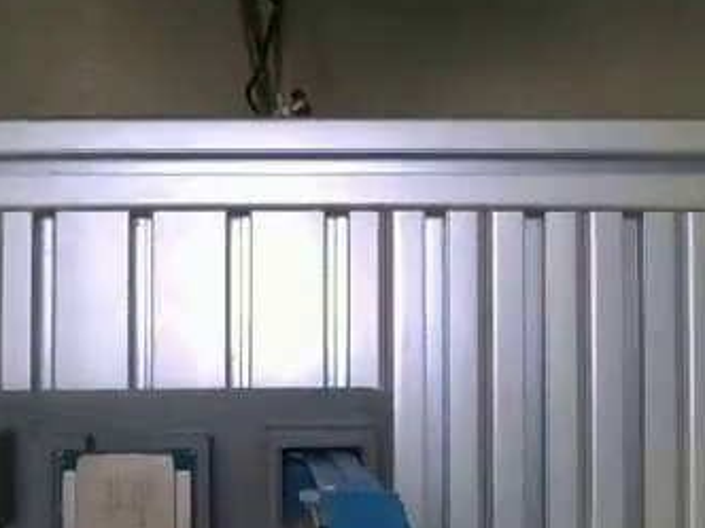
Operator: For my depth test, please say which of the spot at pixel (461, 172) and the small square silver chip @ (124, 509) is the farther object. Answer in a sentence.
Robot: The spot at pixel (461, 172) lies farther out.
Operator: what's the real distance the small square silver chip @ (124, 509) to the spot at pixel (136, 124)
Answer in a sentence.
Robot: That's roughly 15.3 cm.
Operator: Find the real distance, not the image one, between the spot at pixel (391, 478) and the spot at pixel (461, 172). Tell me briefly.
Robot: Close to 12.6 cm.
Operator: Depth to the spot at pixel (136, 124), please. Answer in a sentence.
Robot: The spot at pixel (136, 124) sits about 34.0 cm away.
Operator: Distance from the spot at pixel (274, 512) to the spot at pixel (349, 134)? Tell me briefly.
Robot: approx 15.3 cm
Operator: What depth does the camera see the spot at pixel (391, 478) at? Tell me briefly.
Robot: About 32.5 cm from the camera.
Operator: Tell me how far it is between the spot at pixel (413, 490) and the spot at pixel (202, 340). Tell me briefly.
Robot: Close to 10.3 cm.
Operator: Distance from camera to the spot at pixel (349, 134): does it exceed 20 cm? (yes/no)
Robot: yes
